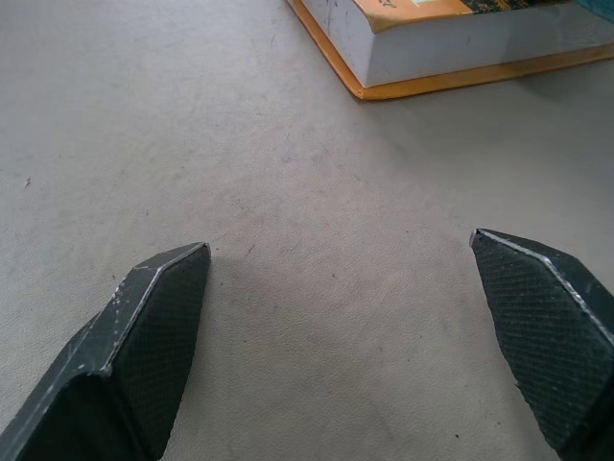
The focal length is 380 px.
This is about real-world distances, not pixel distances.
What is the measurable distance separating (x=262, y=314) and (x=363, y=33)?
10.2 cm

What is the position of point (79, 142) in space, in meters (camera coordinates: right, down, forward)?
(-0.078, -0.031, 0.128)

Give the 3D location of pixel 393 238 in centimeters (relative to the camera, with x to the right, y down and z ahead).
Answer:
(2.6, 0.2, 11.4)

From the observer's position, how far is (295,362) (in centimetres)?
9.2

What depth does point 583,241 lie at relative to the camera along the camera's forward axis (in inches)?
4.65

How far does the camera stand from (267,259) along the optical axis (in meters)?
0.108

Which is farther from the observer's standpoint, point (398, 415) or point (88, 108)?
point (88, 108)

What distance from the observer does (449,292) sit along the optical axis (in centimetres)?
10.5

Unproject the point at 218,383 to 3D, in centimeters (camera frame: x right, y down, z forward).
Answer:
(-2.1, 3.6, 8.8)

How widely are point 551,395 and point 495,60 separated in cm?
14.1

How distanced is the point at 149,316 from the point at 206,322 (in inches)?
1.26

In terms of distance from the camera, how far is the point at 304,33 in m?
0.176

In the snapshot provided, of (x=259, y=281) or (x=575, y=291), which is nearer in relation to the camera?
(x=575, y=291)

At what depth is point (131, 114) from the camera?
136mm

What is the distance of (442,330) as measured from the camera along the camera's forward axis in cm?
9.8

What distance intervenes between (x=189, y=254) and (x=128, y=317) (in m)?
0.025

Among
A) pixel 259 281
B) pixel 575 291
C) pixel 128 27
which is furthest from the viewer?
pixel 128 27

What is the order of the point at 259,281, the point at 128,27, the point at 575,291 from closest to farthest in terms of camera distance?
1. the point at 575,291
2. the point at 259,281
3. the point at 128,27

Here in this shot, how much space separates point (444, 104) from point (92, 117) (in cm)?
13.4

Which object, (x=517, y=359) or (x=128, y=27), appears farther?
(x=128, y=27)

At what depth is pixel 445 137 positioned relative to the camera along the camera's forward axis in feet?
0.463

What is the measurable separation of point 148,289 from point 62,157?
0.276 feet

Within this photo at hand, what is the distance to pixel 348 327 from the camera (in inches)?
3.84
